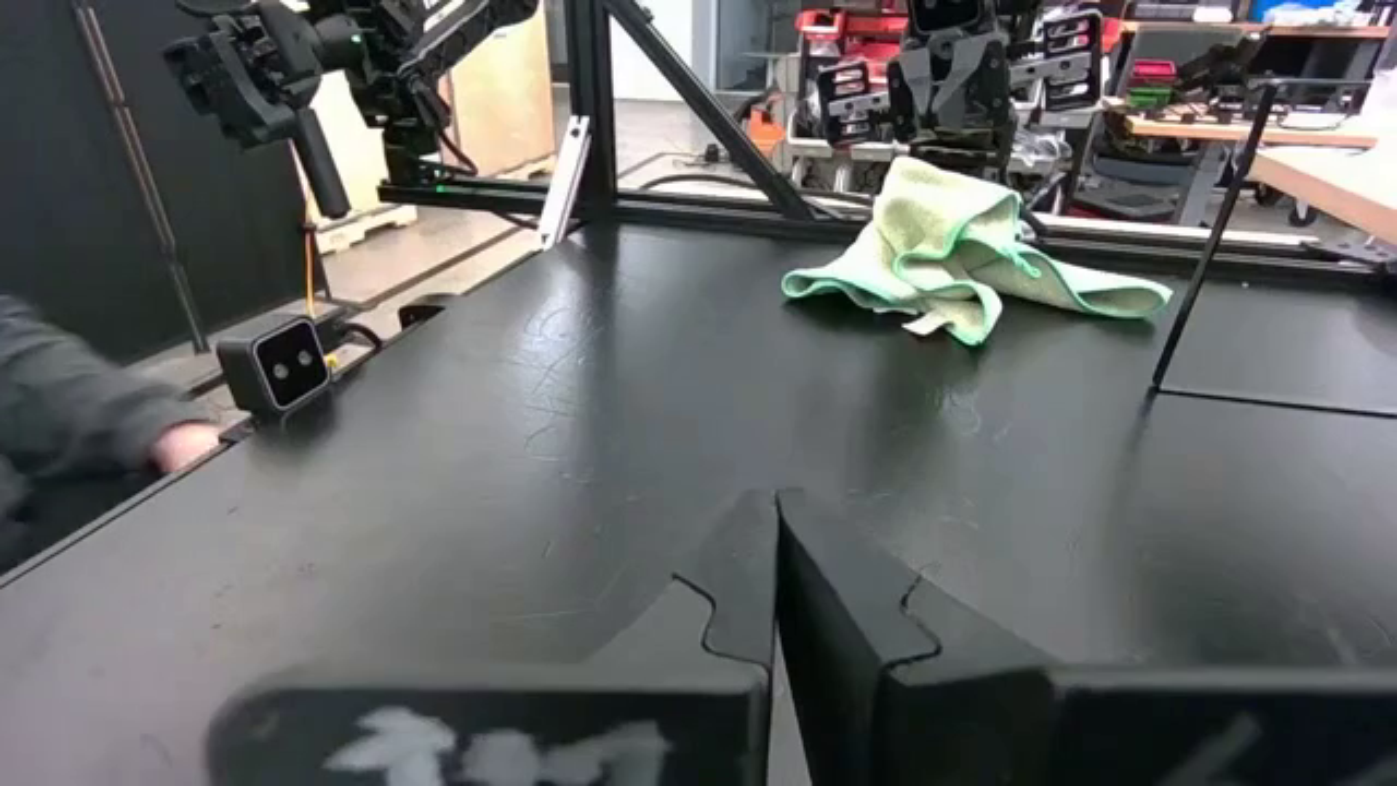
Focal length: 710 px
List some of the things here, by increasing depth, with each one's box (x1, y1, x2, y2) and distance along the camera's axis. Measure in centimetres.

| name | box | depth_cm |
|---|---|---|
| wooden desk | [1249, 146, 1397, 242] | 30.2 |
| wooden crate | [441, 4, 557, 177] | 379.4 |

